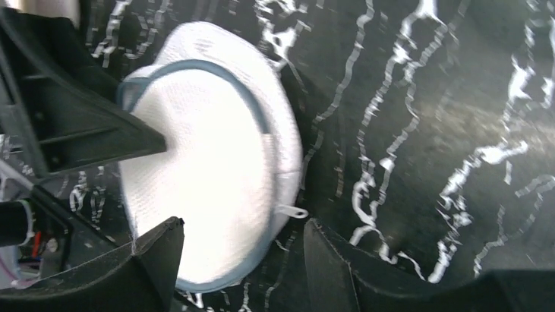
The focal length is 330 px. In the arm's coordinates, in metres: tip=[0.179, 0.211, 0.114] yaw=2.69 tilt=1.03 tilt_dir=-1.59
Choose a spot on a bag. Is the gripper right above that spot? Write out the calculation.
Bag: pixel (202, 174)
Spot straight below the gripper: (328, 212)
Offset right in the image ≈ -0.066 m
Offset up in the image ≈ 0.027 m
Image right, in the arm's axes = (cos(yaw), sin(yaw)) = (cos(2.69), sin(2.69)) = (-0.900, 0.436)
Image up, in the arm's axes = (-sin(yaw), cos(yaw)) = (-0.436, -0.900)
Move = offset right × image right + offset up × image up = -0.066 × (-0.900, 0.436) + 0.027 × (-0.436, -0.900) = (0.048, -0.053) m
New position = tip + move = (0.179, 0.211) + (0.048, -0.053) = (0.227, 0.158) m
Distance to move = √(0.048² + (-0.053)²) = 0.072 m
Lined up (within 0.02 m)? 0.072 ≥ 0.02, so no
